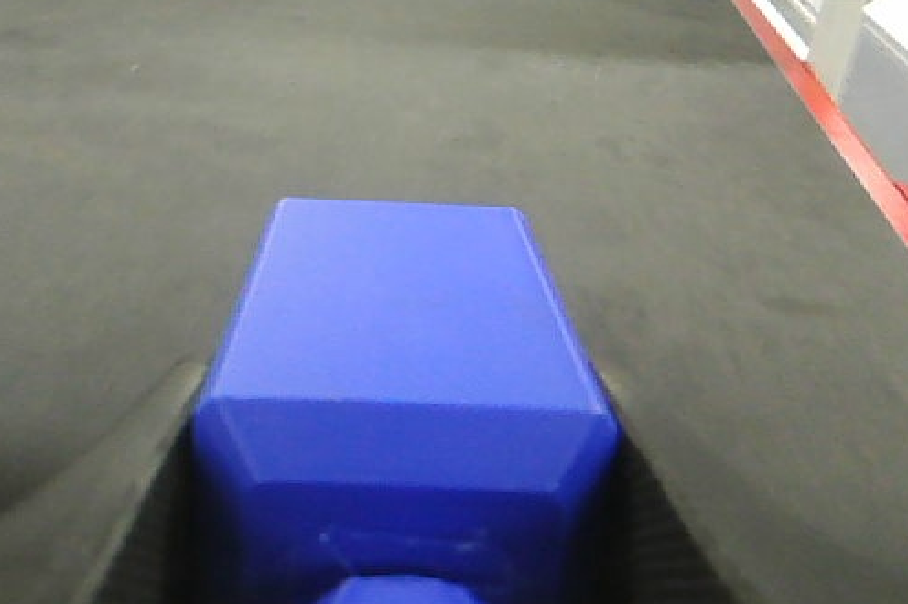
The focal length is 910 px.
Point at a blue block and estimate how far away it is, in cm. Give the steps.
Position in the image: (401, 420)
Endpoints: (194, 433), (617, 433)
Size in the image = 617 − 194 = 423 px
Physical size ≈ 4.6 cm
Depth = focal length × physical size / size in the image = 910 × 4.6 / 423 = 9.9 cm
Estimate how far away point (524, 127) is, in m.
0.759
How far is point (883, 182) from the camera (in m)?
0.697
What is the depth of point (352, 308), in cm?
11.9
